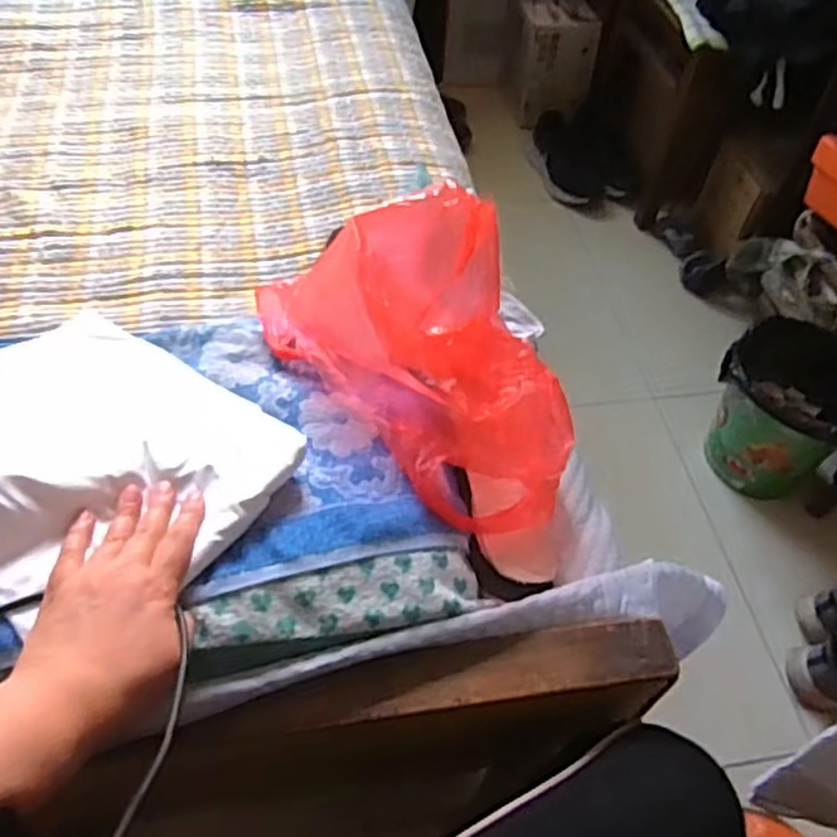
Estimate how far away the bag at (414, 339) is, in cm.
62.5
